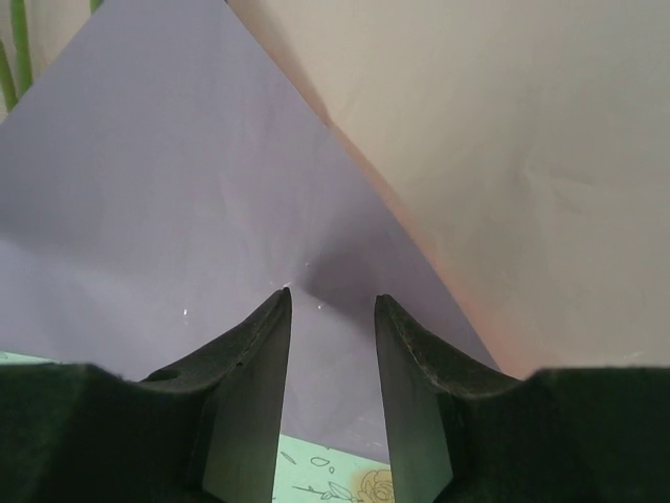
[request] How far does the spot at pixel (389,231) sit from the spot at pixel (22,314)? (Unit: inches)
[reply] approx 7.7 inches
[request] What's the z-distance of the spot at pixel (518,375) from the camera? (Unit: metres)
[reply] It's about 0.152 metres away.
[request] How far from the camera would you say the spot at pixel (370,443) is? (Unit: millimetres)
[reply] Somewhere near 176 millimetres.
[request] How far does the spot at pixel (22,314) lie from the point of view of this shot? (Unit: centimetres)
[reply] That's 20.9 centimetres.
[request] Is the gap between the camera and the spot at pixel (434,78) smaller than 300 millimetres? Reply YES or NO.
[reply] YES
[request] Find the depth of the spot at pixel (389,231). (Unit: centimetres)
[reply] The camera is 15.1 centimetres from the spot at pixel (389,231).
